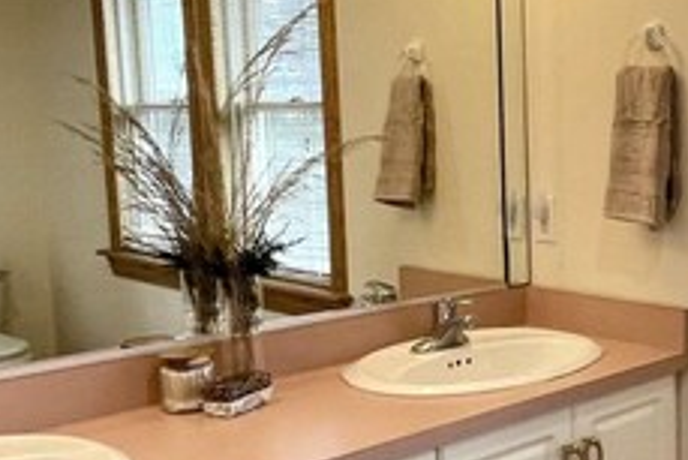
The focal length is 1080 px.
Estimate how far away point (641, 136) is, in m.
2.365
